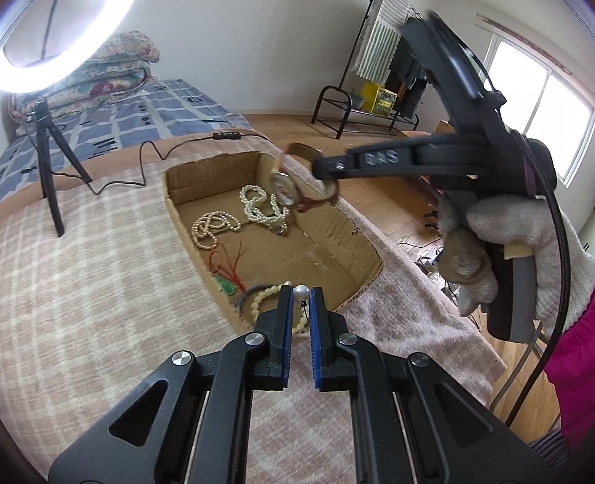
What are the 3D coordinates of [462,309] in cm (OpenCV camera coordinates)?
(11.1, 4.7, 12.5)

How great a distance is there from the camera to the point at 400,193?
4.269 feet

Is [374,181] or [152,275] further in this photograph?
[374,181]

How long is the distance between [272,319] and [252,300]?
153mm

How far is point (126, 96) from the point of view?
662 mm

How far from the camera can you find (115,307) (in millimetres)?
185

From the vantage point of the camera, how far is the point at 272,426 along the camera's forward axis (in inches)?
6.23

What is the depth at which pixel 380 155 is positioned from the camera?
0.352 feet

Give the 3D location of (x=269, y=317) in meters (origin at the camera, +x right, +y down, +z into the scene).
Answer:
(-0.011, 0.031, 0.092)

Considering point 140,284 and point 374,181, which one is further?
point 374,181

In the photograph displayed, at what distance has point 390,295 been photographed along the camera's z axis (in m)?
0.298

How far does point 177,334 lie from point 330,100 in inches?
77.29

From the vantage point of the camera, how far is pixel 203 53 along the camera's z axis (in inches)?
41.35

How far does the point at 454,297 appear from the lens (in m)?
0.763

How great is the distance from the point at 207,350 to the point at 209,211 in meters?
0.191

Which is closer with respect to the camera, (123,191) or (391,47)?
(123,191)

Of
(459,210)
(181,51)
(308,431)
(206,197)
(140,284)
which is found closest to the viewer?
(459,210)

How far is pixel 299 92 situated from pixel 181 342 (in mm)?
2087

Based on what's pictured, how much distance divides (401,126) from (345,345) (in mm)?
3343

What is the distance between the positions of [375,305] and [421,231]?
37.67 inches

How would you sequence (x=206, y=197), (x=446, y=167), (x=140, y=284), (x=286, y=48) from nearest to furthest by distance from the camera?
(x=446, y=167) < (x=140, y=284) < (x=206, y=197) < (x=286, y=48)

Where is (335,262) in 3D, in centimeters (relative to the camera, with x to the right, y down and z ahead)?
(4.9, 2.6, 30.4)

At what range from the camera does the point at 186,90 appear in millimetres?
860
